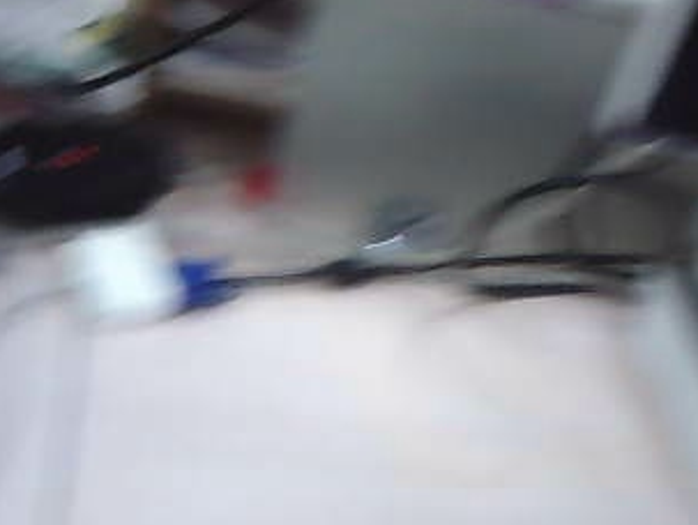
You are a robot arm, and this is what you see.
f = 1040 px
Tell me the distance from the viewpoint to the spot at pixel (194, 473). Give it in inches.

18.4in

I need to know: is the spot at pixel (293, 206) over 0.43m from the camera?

yep

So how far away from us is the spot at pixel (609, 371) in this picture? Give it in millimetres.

602mm

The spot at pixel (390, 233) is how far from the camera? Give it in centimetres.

64.9cm

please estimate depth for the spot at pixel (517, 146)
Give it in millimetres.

627mm

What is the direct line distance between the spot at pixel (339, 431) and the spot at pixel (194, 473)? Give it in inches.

3.1in

